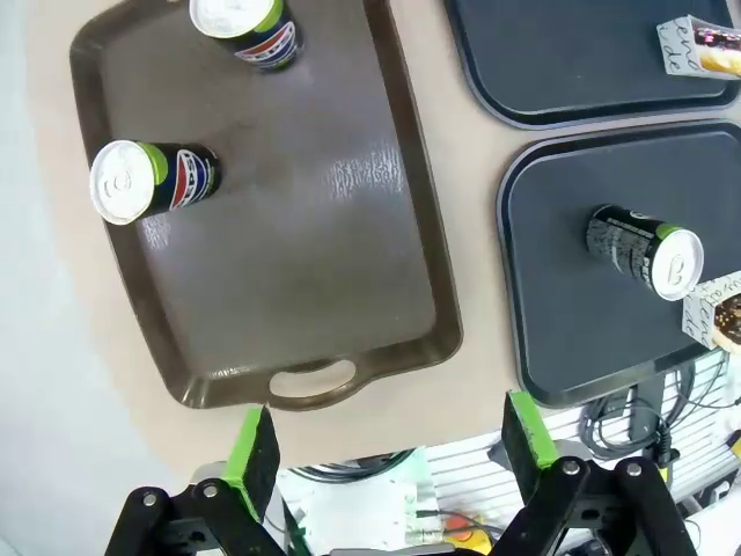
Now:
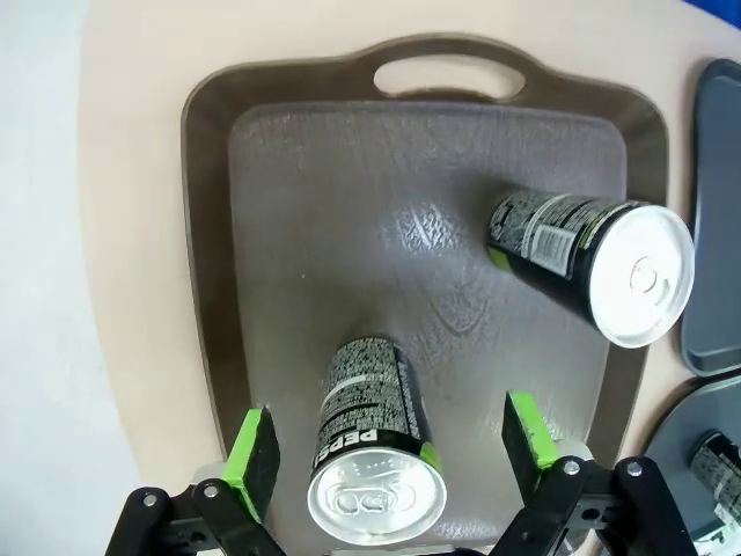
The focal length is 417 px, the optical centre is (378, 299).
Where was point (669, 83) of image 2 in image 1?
out of view
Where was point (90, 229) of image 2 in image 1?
[38, 149]
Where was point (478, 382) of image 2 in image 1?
[278, 168]
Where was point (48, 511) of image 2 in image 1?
[39, 400]
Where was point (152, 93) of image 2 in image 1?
[59, 61]
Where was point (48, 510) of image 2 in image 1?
[39, 399]
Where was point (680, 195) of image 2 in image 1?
out of view
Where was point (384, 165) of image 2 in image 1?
[176, 45]
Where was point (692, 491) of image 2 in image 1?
[624, 292]
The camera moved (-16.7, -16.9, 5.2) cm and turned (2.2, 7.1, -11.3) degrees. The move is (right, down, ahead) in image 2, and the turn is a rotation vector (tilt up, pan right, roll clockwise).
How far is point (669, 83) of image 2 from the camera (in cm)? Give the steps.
In image 1: out of view, so can't triangulate
Depth by eye ≈ 21.6 cm
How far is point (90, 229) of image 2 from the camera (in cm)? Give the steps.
In image 1: (38, 149)
Lens distortion: too large to triangulate
Depth by eye ≈ 21.9 cm
